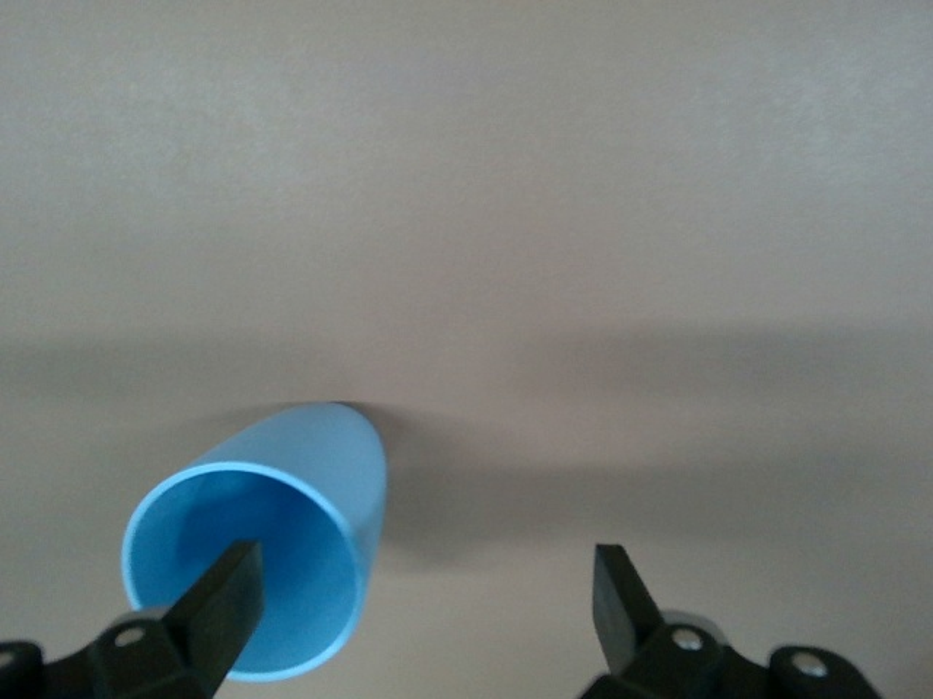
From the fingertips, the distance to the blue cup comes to 5cm.
